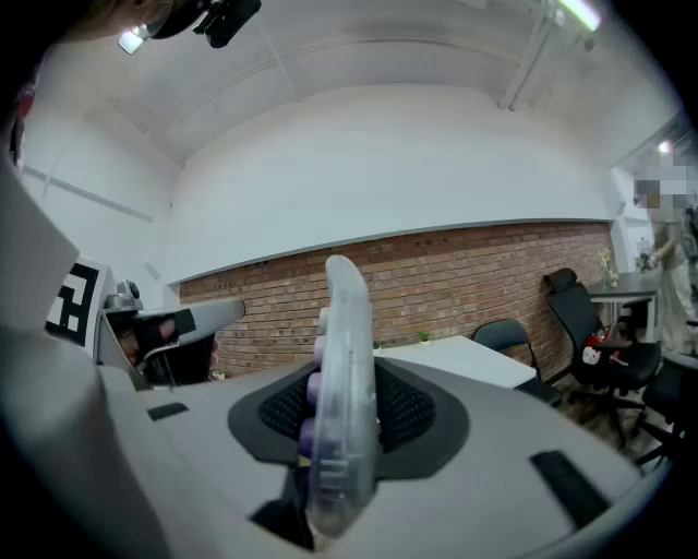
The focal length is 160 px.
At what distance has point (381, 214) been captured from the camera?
89.0 cm

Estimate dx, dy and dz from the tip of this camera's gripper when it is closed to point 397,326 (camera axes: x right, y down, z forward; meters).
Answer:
(0.301, 0.243, 0.847)

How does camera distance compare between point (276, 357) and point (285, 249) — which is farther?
point (276, 357)

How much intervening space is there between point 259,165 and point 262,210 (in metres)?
0.442

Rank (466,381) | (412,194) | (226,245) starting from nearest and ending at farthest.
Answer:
(466,381) → (412,194) → (226,245)

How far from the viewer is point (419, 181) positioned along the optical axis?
876 millimetres

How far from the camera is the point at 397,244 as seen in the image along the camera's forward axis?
3.281 feet

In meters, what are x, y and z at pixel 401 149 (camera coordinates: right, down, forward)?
(0.354, -0.870, 0.910)

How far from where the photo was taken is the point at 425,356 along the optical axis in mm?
707

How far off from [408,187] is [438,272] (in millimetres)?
553

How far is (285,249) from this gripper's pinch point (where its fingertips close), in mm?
955

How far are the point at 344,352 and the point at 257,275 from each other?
124.0cm

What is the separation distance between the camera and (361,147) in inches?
37.31

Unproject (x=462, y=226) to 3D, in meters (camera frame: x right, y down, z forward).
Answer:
(0.694, -0.316, 0.862)

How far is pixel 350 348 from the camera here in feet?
0.293

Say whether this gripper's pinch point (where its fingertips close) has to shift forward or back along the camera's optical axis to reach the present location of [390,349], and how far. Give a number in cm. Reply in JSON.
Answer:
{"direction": "forward", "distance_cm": 80.4}

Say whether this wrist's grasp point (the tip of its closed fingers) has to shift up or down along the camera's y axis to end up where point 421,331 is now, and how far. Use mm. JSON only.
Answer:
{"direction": "down", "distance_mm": 271}

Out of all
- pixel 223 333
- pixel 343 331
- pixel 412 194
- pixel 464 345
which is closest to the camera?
pixel 343 331

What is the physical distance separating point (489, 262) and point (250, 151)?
6.751ft

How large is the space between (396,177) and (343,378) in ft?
3.609

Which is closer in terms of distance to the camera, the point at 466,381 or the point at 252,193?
the point at 466,381

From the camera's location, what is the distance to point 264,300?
3.612 ft

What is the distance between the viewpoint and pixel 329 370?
8.1 centimetres

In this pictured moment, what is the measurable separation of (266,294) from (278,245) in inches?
15.05

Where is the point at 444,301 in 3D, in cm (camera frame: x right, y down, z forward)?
(58.7, 14.5, 92.5)

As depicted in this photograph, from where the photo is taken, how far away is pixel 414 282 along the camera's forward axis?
3.163 ft

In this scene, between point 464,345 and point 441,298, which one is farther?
point 441,298
